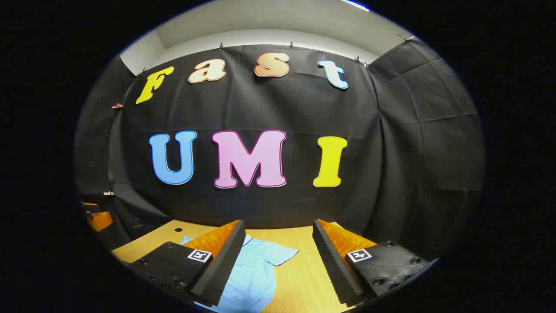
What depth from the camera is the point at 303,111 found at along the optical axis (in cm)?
67.8

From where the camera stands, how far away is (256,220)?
2.313 ft

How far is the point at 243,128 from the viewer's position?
2.135ft

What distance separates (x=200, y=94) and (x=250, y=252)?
37.48 inches

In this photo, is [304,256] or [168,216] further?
[168,216]

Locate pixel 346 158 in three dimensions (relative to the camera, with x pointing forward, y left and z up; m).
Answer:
(0.709, -0.376, 0.008)

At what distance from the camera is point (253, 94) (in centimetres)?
65.7

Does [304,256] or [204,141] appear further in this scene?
[204,141]

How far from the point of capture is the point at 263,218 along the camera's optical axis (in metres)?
0.705

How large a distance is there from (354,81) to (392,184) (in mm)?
796

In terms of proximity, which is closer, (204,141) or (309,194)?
(204,141)

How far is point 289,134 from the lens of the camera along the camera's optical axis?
67.7 centimetres

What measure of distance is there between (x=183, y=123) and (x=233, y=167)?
392mm

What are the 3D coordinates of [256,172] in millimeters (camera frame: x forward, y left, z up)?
(662, 104, -67)

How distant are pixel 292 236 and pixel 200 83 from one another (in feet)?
3.647

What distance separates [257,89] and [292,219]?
837 millimetres

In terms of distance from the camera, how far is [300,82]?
67.2 centimetres

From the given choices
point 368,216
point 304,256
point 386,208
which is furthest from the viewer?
point 368,216

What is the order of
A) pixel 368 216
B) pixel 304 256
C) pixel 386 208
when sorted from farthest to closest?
pixel 368 216 > pixel 386 208 > pixel 304 256

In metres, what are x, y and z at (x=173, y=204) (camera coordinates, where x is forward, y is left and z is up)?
(0.620, 0.636, -0.303)

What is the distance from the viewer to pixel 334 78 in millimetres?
688

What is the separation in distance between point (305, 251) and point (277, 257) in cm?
12.4

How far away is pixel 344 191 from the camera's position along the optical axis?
0.725 m
